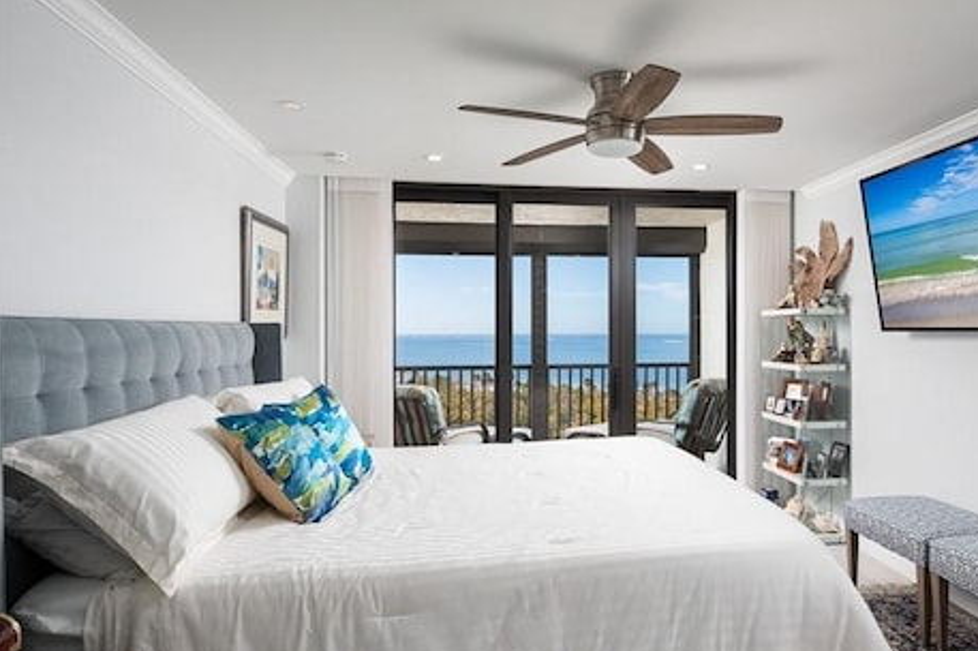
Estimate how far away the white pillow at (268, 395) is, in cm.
285.8
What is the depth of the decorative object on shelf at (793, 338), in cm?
519.1
